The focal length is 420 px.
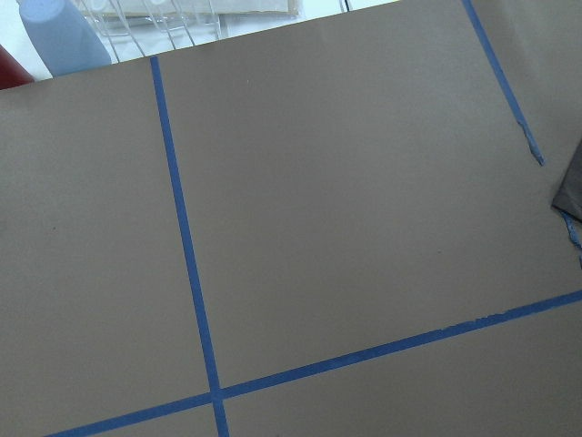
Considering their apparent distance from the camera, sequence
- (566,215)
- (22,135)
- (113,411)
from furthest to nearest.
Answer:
1. (22,135)
2. (566,215)
3. (113,411)

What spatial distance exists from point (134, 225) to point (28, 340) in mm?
155

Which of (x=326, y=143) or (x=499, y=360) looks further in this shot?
(x=326, y=143)

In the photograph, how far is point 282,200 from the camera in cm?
46.9

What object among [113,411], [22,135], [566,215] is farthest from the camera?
[22,135]

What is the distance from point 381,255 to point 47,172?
1.265 feet

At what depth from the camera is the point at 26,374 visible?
16.57 inches

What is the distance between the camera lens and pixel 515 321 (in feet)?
1.413

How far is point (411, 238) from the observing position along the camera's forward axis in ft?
1.494

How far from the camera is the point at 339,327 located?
431mm

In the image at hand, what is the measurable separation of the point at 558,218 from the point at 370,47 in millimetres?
293

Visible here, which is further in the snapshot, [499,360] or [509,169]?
[509,169]

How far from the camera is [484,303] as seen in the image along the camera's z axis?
436mm

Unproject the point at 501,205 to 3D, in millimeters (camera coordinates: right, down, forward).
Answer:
(231, -17, 465)

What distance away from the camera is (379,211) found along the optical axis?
0.464 meters

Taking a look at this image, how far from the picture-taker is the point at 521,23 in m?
0.531

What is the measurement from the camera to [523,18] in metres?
0.532

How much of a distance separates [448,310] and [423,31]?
342mm

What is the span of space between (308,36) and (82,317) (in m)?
0.416

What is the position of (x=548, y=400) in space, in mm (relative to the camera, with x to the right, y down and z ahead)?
(251, 174, 410)

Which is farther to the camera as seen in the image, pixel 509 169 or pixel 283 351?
pixel 509 169

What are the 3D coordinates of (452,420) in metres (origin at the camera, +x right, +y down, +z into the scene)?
(0.155, 0.191, 0.406)

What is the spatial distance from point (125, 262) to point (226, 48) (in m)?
0.285
